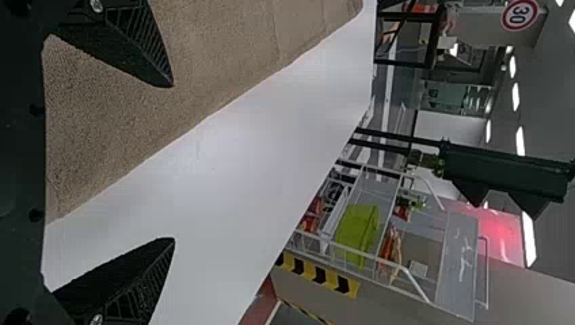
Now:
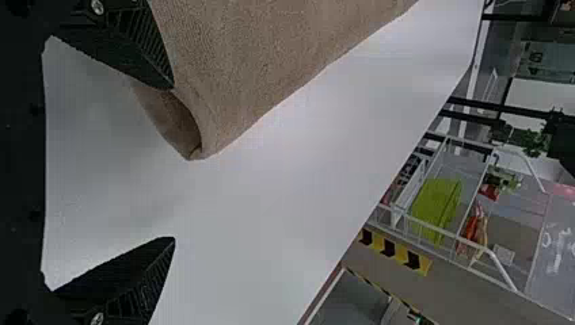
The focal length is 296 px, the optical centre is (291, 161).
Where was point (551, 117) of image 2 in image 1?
[442, 145]
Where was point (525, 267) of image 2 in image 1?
[435, 278]
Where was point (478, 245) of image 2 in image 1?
[394, 264]
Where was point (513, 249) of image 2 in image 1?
[426, 263]
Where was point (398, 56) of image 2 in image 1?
[294, 101]
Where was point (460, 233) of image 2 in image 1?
[378, 254]
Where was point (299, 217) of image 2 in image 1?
[200, 260]
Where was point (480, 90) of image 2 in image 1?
[393, 120]
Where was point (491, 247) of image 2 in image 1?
[408, 263]
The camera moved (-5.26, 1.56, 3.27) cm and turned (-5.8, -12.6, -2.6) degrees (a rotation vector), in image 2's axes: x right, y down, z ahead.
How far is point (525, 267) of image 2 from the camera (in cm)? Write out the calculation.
Match in image 1: (435, 278)
Lens distortion: small
Corrected for the turn = (435, 278) rotated by (5.8, 12.6, 2.6) degrees = (513, 267)
Parallax in x = 513 - 525 = -12 px
Pixels from centre = 513 - 291 = 222 px
Depth = (focal length * move right - pixels from centre * move ahead) / parallax = (296 * (-5.26) - 222 * 3.27) / (-12) = (-1556.96 - 725.94) / (-12) = -2282.9 / (-12) = 190.2 cm
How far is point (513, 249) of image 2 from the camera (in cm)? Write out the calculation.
Match in image 1: (426, 263)
Lens distortion: small
Corrected for the turn = (426, 263) rotated by (5.8, 12.6, 2.6) degrees = (504, 250)
Parallax in x = 504 - 513 = -9 px, too small to triangulate
Depth by eye ≈ 200.0 cm
